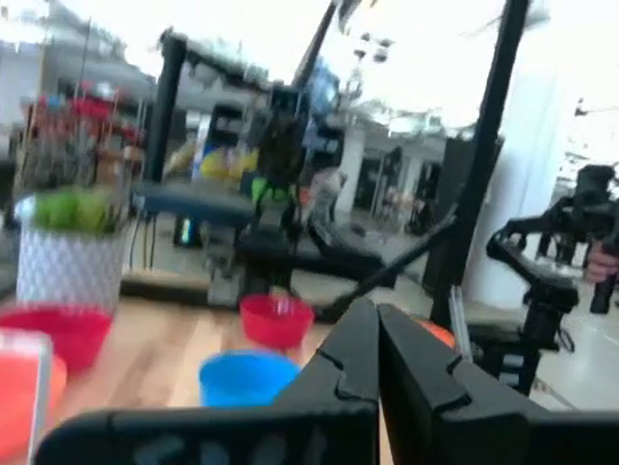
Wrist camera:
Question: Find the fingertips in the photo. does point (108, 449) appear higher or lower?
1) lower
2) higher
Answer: 1

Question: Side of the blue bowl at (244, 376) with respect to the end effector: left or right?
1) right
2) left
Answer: 2

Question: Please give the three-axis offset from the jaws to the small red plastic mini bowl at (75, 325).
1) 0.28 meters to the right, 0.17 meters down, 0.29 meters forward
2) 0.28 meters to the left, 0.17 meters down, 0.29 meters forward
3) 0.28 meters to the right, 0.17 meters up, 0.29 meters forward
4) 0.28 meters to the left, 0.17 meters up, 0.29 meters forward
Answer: 2

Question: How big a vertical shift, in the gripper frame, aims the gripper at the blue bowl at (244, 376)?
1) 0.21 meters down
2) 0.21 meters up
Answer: 1

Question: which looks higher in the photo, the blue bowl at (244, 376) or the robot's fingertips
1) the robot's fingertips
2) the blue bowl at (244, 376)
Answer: 1

